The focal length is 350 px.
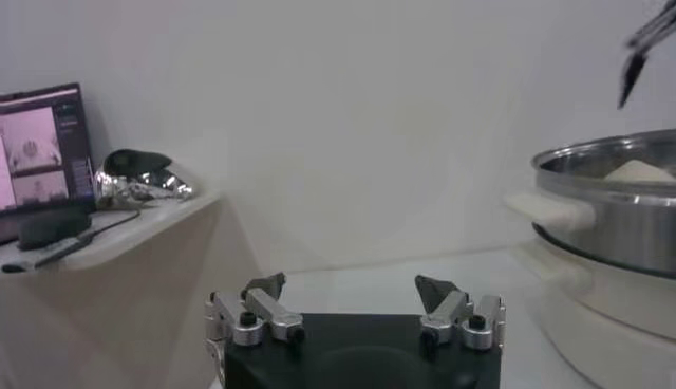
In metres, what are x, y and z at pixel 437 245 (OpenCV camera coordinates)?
(0.205, 0.103, 0.725)

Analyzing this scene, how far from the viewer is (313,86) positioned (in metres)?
0.673

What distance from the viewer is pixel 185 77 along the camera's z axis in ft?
2.261

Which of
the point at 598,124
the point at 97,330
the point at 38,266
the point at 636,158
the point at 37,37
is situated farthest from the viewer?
the point at 97,330

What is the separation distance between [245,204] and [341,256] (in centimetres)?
23.3

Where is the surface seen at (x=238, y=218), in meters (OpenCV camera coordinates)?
(-0.219, 0.048, 0.748)

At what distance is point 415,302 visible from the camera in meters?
0.568

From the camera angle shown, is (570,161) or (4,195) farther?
(4,195)

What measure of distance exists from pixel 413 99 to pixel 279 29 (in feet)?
0.944

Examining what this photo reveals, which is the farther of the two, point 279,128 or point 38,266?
point 279,128

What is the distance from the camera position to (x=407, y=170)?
2.282 feet

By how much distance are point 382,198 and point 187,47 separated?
488 mm

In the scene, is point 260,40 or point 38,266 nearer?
point 38,266

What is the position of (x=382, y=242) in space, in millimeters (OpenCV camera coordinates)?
(91, 98, 732)

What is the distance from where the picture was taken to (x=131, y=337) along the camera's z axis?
848 millimetres

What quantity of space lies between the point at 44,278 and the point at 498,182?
3.488ft

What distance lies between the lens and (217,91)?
69.0cm

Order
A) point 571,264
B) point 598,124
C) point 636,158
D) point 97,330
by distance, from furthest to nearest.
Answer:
point 97,330 → point 598,124 → point 636,158 → point 571,264

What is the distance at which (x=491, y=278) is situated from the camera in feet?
1.984

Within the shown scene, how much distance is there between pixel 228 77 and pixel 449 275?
569 mm

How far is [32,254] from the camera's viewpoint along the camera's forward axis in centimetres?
43.0

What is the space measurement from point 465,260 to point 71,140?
835 mm

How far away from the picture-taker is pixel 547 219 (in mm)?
304
